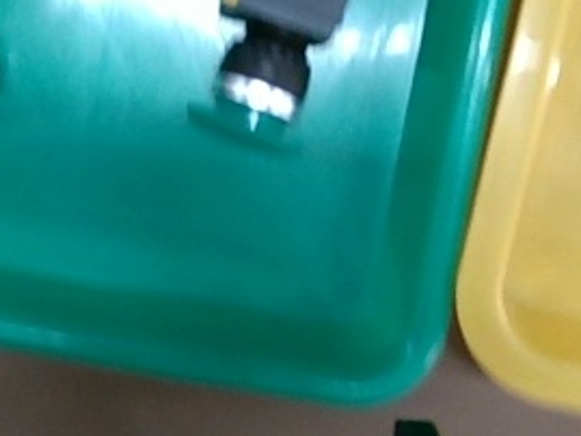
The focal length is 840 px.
(1) What distance separates the point at 450,387 from the camera in cm? Digits only.
Solution: 30.6
(2) Distance of the point at 446,195 from the lens in cm? Digits only.
Solution: 27.6
(3) Give me the direct distance from the point at 446,195 to the point at 450,387. Measure in cm. Digits only.
Solution: 7.3
(4) depth from camera for the point at 76,419
Measure in cm. Digits only.
Solution: 29.8
(5) distance from camera to the point at 204,124 in cm? Digits only.
Solution: 28.5
(6) Depth of the point at 372,165 from the viewer in cm? Digits only.
Solution: 29.1
(7) Along the viewing direction, how far away is the point at 335,223 in cm? Digits only.
Solution: 29.3
(8) Estimate the camera's range to the point at 165,195. Measure in cm. Digits only.
Solution: 28.7
